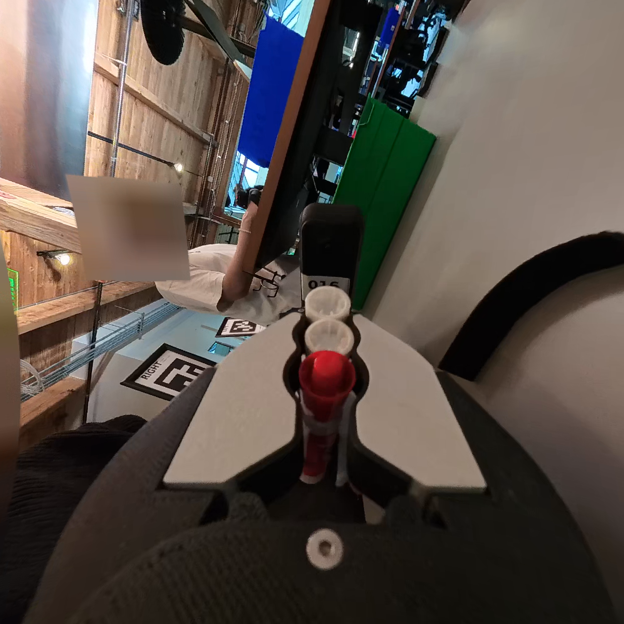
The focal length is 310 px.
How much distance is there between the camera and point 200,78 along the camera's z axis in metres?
5.26

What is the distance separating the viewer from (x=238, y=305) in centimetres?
120.8

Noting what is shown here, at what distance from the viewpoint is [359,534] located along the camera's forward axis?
0.05 meters

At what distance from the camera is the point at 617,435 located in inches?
3.45

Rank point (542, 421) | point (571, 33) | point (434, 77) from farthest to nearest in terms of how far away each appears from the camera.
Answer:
point (434, 77)
point (571, 33)
point (542, 421)

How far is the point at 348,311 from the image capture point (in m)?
0.12

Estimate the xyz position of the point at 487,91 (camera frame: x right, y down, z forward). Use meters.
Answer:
(0.167, -0.205, 0.301)

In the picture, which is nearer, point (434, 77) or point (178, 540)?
point (178, 540)

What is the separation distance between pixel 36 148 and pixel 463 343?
2.96 meters

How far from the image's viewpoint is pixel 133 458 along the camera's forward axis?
68 mm

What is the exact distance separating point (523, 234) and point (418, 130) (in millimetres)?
313

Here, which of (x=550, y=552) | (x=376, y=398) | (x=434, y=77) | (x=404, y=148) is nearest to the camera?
(x=550, y=552)

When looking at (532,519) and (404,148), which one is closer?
(532,519)

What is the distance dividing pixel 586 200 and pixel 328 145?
2.560ft

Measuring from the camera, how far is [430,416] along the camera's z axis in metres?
0.08

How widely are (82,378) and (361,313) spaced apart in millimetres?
4961

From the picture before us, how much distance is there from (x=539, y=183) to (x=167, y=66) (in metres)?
5.63

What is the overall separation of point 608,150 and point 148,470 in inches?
8.02

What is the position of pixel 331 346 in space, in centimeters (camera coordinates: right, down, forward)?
(0.7, 1.3, 11.1)

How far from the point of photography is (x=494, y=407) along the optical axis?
0.14 meters

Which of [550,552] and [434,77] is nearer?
[550,552]

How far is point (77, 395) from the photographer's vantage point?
13.794 ft

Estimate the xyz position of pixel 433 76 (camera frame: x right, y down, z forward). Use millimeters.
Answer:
(225, -427, 593)
